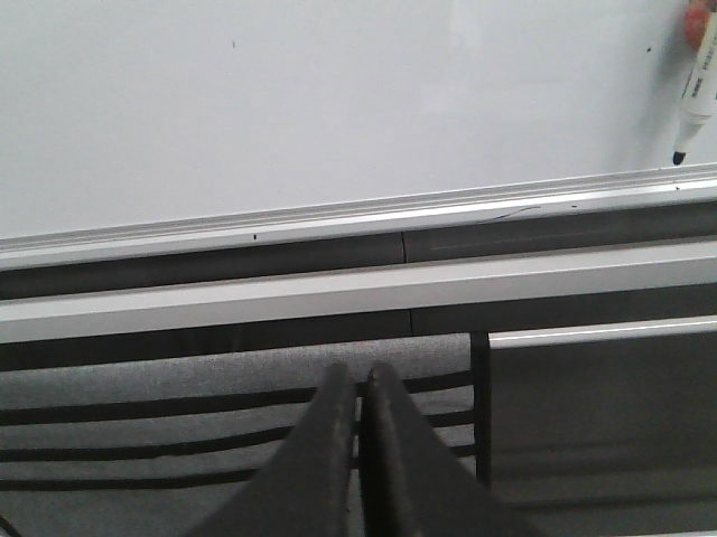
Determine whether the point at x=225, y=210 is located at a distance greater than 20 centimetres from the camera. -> yes
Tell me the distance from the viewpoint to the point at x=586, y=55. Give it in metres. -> Estimated at 0.240 metres.
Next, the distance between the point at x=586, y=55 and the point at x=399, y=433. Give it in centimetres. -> The distance is about 21.2 centimetres.
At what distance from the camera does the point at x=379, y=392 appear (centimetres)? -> Approximately 9.7 centimetres.
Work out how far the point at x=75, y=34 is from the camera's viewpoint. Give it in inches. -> Roughly 9.3 inches from the viewpoint.
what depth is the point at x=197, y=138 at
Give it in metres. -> 0.264 metres from the camera.
